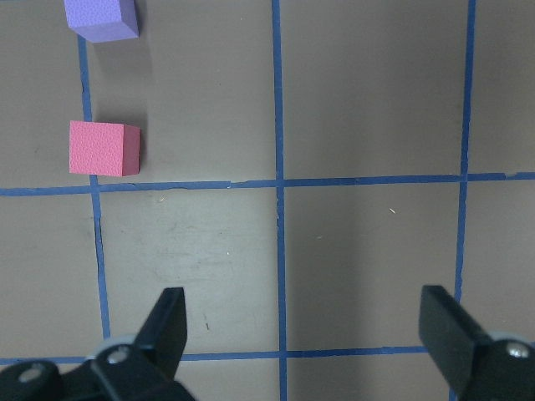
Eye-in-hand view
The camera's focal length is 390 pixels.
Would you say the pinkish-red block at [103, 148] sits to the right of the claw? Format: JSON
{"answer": false}

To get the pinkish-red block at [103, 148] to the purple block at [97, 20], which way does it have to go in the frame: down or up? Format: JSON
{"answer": "up"}

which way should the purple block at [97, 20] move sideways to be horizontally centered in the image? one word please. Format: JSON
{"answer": "right"}

